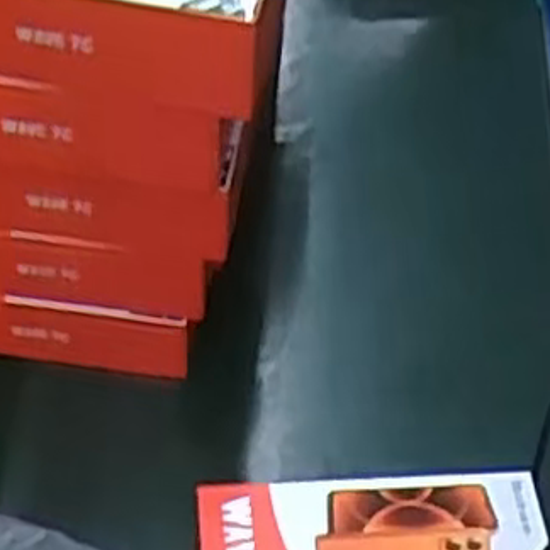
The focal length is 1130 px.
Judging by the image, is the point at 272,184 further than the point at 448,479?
Yes

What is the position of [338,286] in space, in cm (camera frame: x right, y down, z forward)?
(5.4, 1.0, 96.6)

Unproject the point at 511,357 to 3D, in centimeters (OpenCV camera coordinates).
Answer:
(19.3, 6.8, 93.4)

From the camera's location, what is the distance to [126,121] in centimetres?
56.5

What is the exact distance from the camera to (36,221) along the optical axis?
63.6 centimetres

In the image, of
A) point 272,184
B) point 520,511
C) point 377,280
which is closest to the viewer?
point 520,511

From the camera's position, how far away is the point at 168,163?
585 mm

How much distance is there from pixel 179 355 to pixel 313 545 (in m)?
0.174

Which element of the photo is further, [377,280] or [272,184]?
[377,280]

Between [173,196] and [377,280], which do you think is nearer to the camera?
[173,196]

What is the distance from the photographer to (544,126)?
1126mm

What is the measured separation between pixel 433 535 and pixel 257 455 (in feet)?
0.498

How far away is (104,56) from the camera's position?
1.743 feet

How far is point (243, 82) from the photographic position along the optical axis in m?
0.523

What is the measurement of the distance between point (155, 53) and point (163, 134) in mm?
54

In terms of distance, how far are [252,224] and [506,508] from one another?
1.209 feet

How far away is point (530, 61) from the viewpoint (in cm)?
109.6

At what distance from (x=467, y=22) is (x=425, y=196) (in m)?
0.168

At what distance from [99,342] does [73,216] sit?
0.352 feet

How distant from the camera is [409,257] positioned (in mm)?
1036

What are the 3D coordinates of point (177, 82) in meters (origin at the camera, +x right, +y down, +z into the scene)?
(-0.046, -0.091, 0.542)

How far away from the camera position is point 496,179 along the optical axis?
45.10 inches

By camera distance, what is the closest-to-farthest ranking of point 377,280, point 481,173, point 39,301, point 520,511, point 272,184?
point 520,511
point 39,301
point 272,184
point 377,280
point 481,173
